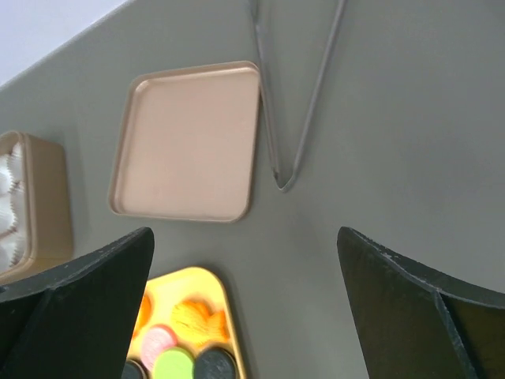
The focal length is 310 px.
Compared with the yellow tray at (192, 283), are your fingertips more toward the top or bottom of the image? top
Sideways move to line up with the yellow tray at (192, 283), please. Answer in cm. left: 6.0
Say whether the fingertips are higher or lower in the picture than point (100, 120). lower
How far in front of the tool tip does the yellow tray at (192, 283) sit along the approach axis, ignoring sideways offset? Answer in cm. 5.6
